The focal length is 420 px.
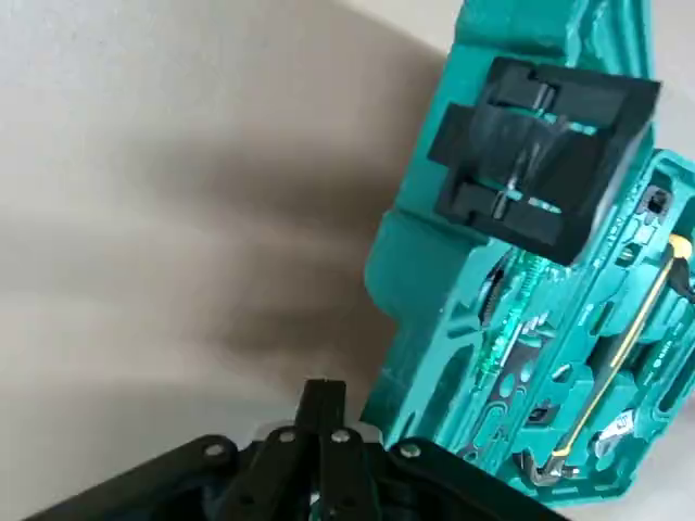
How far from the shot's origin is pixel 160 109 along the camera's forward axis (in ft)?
0.66

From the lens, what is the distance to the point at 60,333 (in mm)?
222

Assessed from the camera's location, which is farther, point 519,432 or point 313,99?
point 519,432

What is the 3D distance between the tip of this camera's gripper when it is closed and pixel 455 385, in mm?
54

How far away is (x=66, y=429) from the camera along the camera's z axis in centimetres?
24.3

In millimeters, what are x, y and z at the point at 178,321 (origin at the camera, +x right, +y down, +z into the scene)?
(-99, 32, 244)

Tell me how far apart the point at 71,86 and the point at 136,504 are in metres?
0.18

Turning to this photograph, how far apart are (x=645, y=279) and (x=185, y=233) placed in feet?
1.21

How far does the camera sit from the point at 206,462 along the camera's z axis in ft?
0.32

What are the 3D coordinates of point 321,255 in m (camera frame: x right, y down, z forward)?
(-0.017, -0.007, 0.259)

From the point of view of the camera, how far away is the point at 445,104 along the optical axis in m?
0.14

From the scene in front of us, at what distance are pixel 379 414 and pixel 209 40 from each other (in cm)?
18.4

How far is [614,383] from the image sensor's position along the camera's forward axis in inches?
16.00

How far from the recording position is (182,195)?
0.721 ft

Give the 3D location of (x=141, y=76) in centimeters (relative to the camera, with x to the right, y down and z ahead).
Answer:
(-9.6, -8.8, 19.4)

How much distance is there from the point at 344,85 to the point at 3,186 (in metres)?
0.17

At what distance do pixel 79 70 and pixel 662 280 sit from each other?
1.468ft

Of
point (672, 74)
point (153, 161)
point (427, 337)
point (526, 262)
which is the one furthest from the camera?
point (672, 74)

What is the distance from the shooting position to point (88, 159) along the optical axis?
19.8 centimetres

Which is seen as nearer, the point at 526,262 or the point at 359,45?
the point at 526,262

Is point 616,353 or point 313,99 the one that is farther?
point 616,353

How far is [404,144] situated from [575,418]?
0.32 m

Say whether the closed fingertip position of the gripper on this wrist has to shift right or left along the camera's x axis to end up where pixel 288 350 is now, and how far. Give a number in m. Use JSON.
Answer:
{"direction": "left", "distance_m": 0.032}

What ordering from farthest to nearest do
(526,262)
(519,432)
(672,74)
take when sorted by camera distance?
(519,432)
(672,74)
(526,262)

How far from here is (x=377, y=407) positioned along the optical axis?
14.9cm

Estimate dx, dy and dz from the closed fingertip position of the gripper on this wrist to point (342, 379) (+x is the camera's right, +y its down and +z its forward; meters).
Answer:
(0.003, 0.030, 0.145)

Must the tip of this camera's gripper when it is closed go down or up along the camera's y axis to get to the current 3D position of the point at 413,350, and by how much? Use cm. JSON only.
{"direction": "up", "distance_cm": 2.2}
